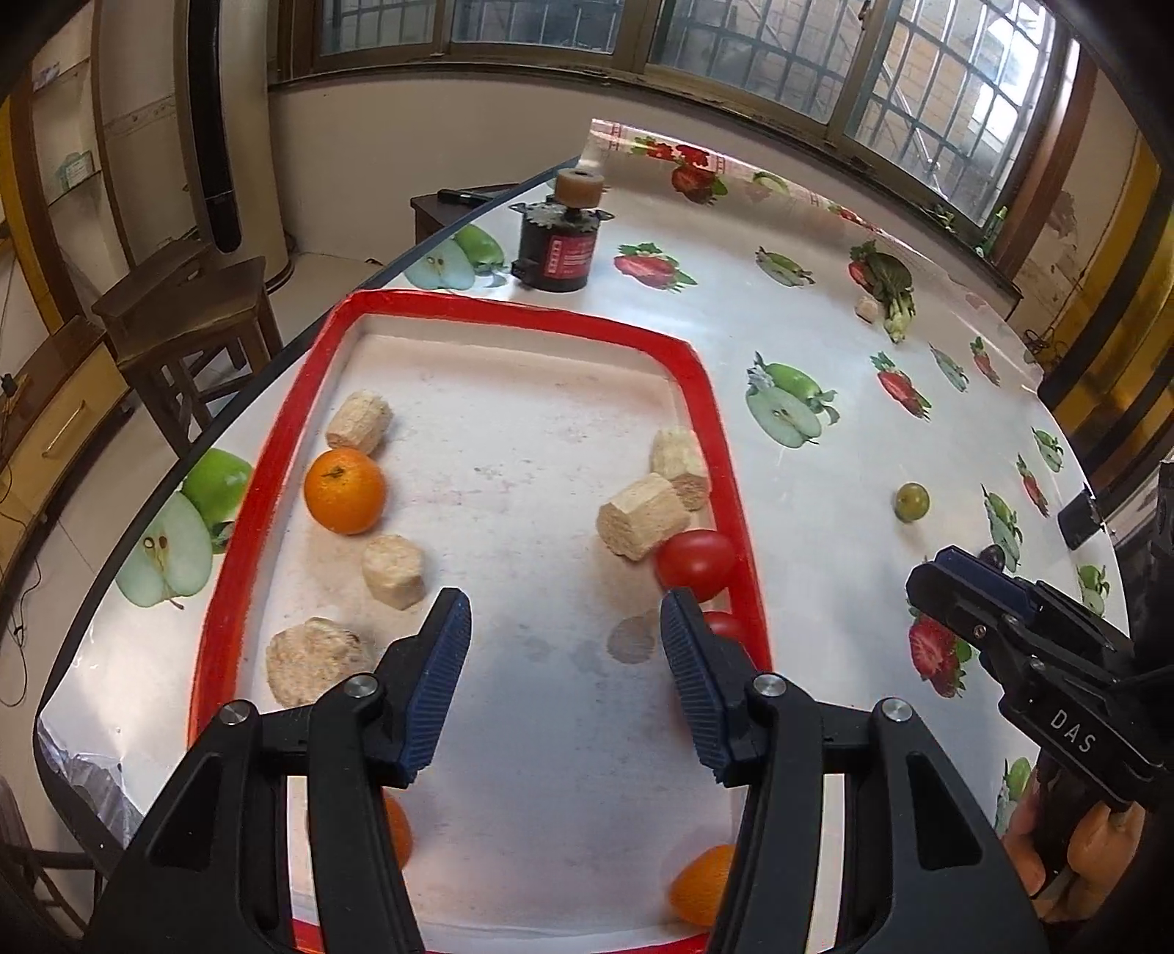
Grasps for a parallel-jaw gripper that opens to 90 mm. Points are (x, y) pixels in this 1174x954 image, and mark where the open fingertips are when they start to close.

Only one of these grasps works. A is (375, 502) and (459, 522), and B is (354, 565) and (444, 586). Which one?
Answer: B

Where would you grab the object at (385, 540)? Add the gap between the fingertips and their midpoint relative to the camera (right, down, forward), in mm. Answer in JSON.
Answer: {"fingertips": [[344, 597], [449, 557]], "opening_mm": 46, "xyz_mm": [-66, 38, 166]}

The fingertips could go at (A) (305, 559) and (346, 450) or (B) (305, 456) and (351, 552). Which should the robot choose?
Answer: A

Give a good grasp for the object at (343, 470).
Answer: [[311, 588], [381, 435]]

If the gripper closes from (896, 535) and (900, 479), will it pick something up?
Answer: Yes

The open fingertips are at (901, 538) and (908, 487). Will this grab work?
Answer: Yes

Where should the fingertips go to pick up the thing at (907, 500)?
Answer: [[898, 481], [909, 542]]

